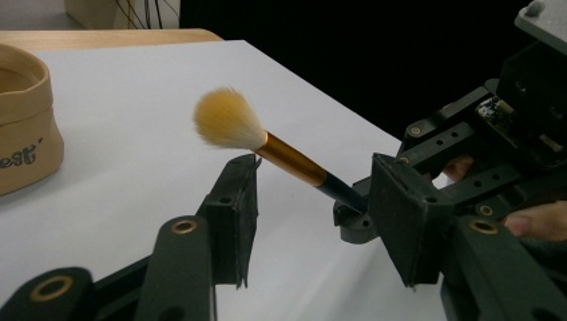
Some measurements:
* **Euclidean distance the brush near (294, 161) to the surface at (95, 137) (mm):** 247
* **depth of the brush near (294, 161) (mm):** 88
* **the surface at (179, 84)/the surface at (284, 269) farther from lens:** surface at (179, 84)
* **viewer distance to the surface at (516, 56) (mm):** 141
